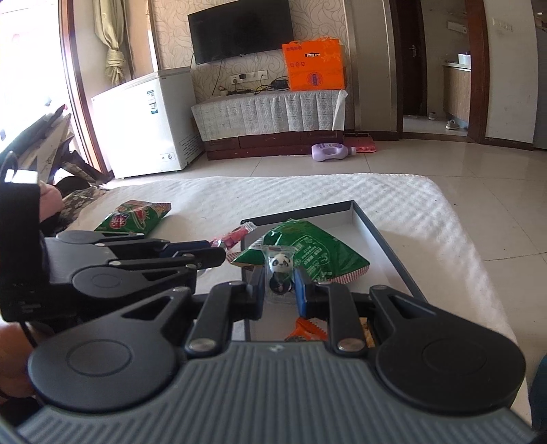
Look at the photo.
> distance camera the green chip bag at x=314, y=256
Around 0.24 m.
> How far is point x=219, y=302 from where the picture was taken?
Around 0.08 m.
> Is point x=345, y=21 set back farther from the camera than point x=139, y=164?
No.
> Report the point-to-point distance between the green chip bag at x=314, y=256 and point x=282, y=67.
Around 2.17 m.
